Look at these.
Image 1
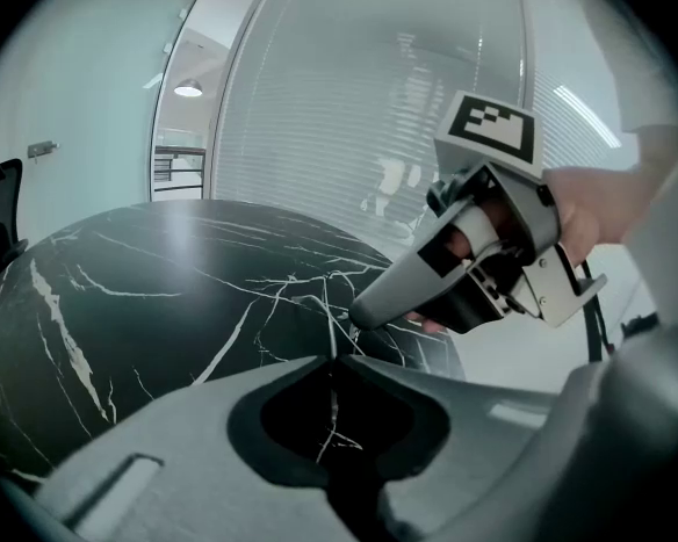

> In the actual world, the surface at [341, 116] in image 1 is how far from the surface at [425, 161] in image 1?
30.3 centimeters.
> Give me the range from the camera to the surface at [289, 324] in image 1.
16.3 centimeters.
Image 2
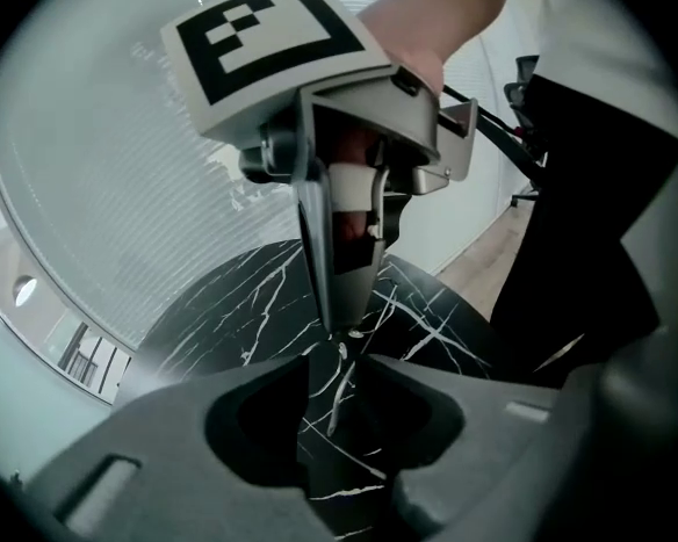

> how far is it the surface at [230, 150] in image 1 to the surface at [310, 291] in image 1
79.9 centimeters.
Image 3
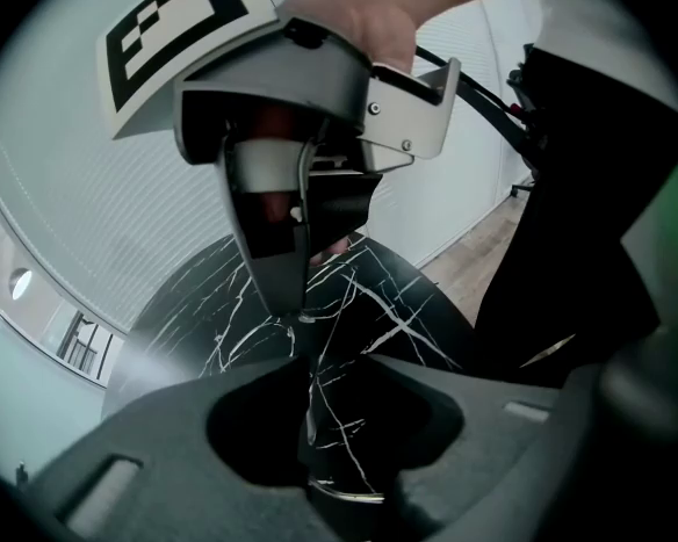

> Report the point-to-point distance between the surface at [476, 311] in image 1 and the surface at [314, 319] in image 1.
15.0 centimeters.
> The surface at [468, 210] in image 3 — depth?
105.1 centimeters.
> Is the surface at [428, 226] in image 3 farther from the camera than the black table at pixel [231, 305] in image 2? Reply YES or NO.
YES.
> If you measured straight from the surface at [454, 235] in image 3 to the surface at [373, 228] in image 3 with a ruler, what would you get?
78.9 centimeters.
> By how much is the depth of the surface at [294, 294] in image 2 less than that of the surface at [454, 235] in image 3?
88.2 centimeters.
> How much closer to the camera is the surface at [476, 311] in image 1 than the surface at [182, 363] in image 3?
6.1 centimeters.
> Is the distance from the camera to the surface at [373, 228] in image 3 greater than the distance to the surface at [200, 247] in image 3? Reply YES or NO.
YES.
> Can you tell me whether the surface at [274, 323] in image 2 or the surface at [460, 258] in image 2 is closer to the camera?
The surface at [274, 323] in image 2.
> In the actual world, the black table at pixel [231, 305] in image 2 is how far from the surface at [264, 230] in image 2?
31.4 centimeters.
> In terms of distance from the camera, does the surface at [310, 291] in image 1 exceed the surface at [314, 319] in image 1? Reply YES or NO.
YES.
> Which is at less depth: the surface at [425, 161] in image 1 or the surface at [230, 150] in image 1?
The surface at [425, 161] in image 1.
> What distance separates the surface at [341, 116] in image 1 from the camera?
45.8 centimeters.
